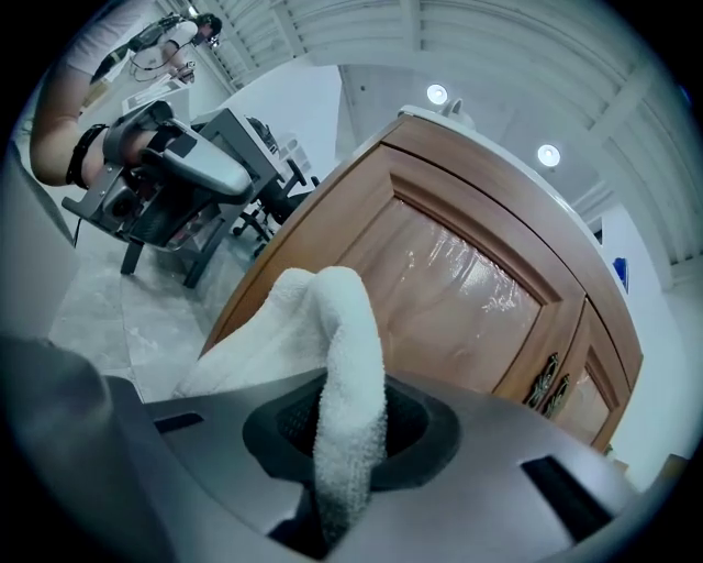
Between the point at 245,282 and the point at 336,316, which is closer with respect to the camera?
the point at 336,316

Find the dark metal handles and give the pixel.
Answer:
(547, 385)

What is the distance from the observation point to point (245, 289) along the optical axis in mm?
136

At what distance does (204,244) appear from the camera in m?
0.70

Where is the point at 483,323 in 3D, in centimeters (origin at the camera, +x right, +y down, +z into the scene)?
(10.3, 3.6, 10.8)

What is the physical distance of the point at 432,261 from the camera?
123mm

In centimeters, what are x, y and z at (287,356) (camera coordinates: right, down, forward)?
(-4.7, 5.5, 10.5)

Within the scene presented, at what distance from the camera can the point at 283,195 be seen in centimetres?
121.5

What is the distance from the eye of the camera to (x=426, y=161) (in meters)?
0.13

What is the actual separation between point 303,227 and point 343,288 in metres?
0.08

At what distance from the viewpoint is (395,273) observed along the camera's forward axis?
0.13 meters

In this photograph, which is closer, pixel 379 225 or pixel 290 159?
pixel 379 225

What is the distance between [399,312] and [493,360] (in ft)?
0.30

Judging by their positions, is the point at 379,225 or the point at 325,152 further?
the point at 325,152

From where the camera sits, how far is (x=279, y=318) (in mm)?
109

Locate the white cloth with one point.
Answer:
[328, 329]

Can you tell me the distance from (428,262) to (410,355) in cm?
7.4

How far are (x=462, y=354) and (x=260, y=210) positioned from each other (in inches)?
69.42

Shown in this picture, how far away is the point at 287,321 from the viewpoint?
10.9 cm
